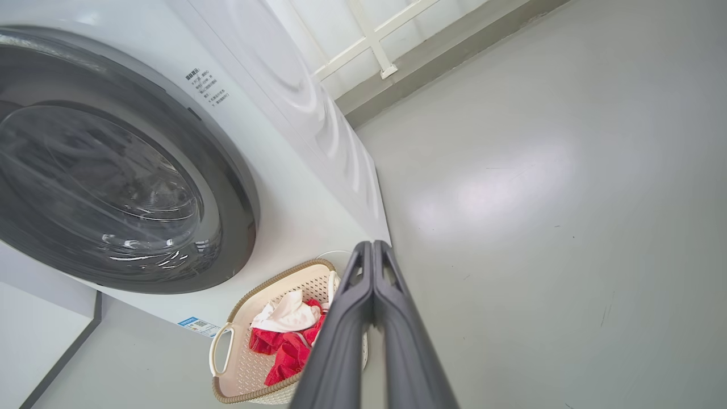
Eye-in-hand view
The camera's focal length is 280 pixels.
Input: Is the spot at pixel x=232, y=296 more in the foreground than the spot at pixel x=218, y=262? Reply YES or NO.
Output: NO
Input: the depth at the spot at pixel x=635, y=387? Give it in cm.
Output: 30.0 cm
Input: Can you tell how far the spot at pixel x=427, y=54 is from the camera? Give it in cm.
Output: 112.7 cm
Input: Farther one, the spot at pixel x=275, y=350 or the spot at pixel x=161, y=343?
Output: the spot at pixel x=161, y=343
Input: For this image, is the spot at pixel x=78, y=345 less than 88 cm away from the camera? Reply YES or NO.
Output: NO
